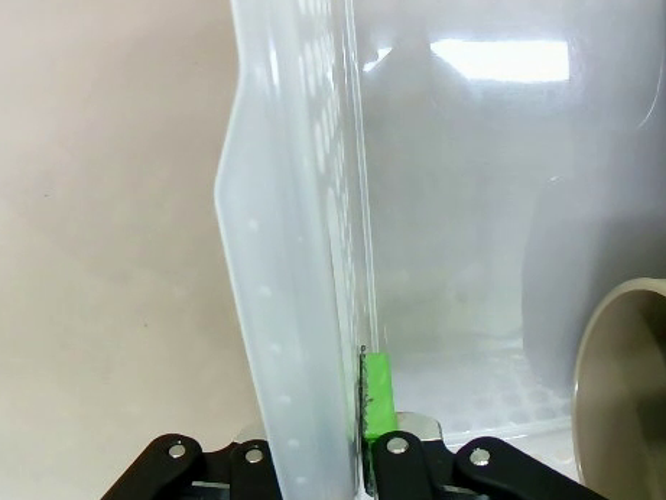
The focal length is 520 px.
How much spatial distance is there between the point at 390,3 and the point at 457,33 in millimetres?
23

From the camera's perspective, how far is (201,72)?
0.477ft

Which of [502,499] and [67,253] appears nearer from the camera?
[502,499]

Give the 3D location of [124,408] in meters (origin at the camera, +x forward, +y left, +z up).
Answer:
(0.195, 0.084, -0.065)

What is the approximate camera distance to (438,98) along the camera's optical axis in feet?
0.522

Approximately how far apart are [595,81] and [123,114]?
0.155 metres

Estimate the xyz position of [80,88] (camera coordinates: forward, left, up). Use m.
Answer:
(0.144, 0.078, 0.050)

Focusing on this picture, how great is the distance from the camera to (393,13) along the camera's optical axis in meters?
0.148

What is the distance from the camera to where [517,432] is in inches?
8.25

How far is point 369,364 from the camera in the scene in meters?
0.144

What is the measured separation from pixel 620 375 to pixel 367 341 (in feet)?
0.325

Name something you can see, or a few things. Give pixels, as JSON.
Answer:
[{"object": "translucent basket wall", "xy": [291, 165]}]

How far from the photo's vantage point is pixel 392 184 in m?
0.169

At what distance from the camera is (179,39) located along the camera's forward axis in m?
0.141

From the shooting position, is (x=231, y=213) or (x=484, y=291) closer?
(x=231, y=213)

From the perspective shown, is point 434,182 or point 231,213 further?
point 434,182

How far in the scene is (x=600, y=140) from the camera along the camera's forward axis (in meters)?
0.164

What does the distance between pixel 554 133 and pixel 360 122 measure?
0.066 metres
